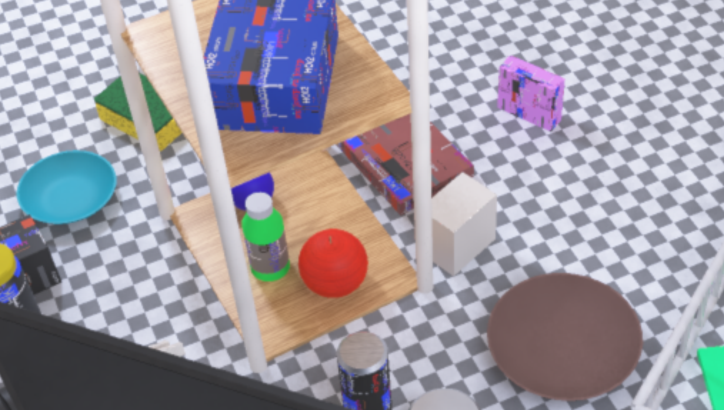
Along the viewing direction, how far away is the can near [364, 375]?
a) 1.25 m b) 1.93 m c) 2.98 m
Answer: a) 1.25 m
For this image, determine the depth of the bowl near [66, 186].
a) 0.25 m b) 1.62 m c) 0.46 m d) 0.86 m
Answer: b) 1.62 m
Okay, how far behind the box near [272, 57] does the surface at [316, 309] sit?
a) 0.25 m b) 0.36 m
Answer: a) 0.25 m
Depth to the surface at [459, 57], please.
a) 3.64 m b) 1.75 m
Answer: b) 1.75 m
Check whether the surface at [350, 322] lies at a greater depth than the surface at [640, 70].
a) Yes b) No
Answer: b) No
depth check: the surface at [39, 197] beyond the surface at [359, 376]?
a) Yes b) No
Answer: a) Yes
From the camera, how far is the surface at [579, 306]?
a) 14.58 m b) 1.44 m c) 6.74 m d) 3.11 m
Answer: b) 1.44 m
